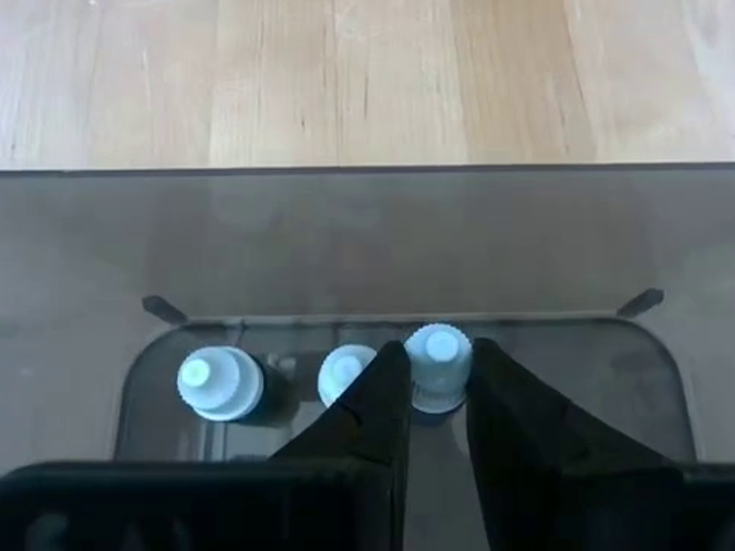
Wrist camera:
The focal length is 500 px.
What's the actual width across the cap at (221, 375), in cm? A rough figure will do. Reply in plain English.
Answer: The cap at (221, 375) measures 2 centimetres across.
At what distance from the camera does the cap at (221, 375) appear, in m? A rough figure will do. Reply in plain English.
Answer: In this image, the depth of the cap at (221, 375) is roughly 0.12 metres.
